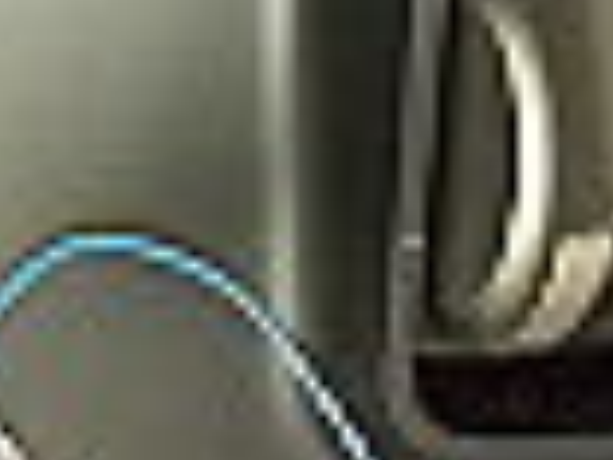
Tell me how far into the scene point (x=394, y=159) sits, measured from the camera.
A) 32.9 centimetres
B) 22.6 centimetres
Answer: A
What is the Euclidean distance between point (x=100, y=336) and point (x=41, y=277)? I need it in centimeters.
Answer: 2.7 centimetres.
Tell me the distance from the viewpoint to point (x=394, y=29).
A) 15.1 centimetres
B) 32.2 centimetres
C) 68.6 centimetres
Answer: B
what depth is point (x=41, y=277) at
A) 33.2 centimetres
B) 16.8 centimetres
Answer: A
